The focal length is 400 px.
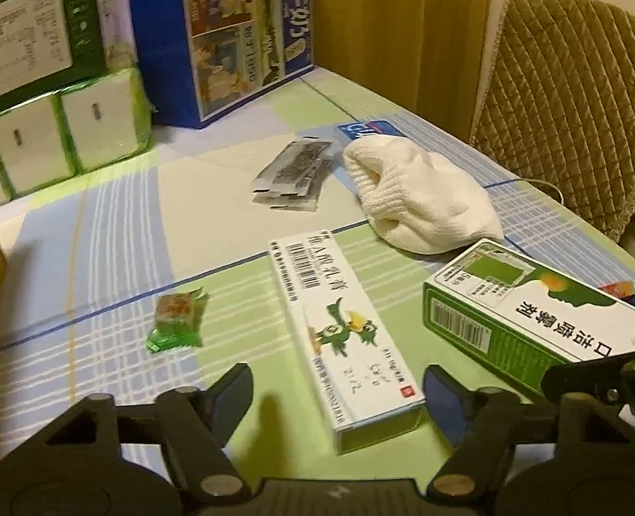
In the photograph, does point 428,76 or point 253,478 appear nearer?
point 253,478

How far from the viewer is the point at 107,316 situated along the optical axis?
0.722ft

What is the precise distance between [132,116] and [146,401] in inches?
11.91

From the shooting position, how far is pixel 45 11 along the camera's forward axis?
253 mm

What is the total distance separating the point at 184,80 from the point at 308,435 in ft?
1.26

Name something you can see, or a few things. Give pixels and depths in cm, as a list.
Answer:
- long white ointment box (344, 336): 15.5 cm
- green candy (177, 321): 20.2 cm
- white knit cloth (424, 197): 22.9 cm

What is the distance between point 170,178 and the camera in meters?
0.34

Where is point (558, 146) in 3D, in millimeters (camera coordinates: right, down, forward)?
(464, -223, 652)

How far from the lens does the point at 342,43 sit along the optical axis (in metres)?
0.65

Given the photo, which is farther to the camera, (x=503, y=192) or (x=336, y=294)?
(x=503, y=192)

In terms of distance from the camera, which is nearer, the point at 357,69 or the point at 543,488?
the point at 543,488

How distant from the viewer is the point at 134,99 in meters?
0.35

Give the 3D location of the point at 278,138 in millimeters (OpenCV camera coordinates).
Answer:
(-41, -124, 399)

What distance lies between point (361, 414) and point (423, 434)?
5.0 centimetres

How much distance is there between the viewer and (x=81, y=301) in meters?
0.23

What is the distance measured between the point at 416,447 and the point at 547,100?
74.6cm

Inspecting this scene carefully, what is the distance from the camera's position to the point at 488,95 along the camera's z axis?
761 mm

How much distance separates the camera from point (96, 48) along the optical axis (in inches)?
12.04
